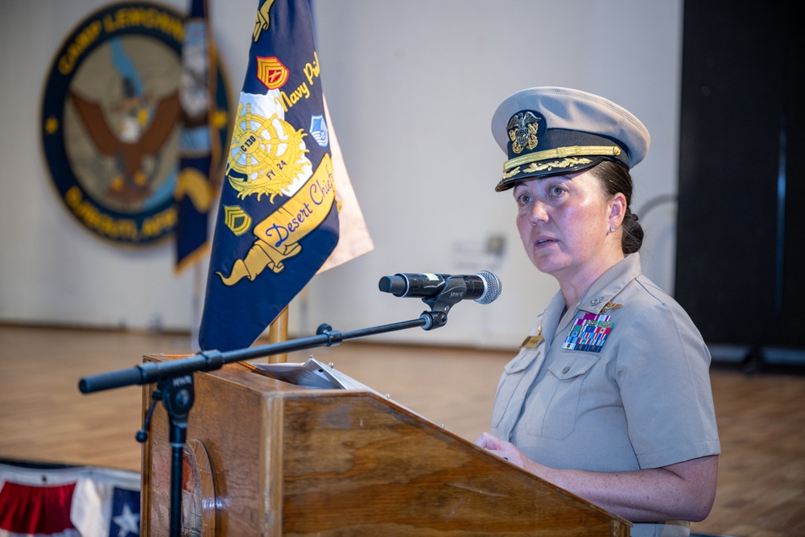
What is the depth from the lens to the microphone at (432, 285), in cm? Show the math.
Edge pixels: (378, 286), (502, 286)
Physical span across the line of sight: about 17.7 cm
Span in the image = 502 - 378 = 124 px
Focal length: about 2350 px
Distance from the camera = focal length * physical span / span in the image = 2350 * 17.7 / 124 = 335.4 cm
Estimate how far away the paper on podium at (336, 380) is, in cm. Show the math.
Edge pixels: (257, 370), (425, 417)
Physical span across the line of sight: about 24.0 cm
Span in the image = sqrt((425 - 257)^2 + (417 - 370)^2) = 174 px
Distance from the camera = focal length * physical span / span in the image = 2350 * 24.0 / 174 = 324.1 cm
